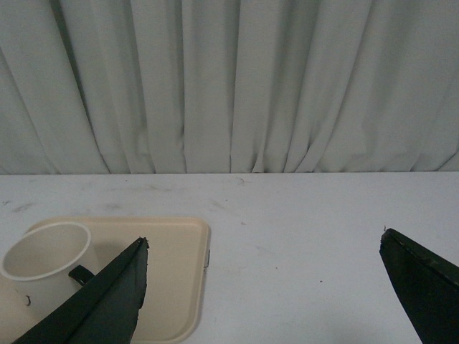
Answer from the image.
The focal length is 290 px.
### Suppose the mug gets flicked horizontally so it leaves the picture as soon as possible. Does it go right or left?
a. left
b. right
a. left

### To spot the mug near the end of an edge-to-edge sweep of the photo, should the sweep begin at the right or left edge?
a. left
b. right
b. right

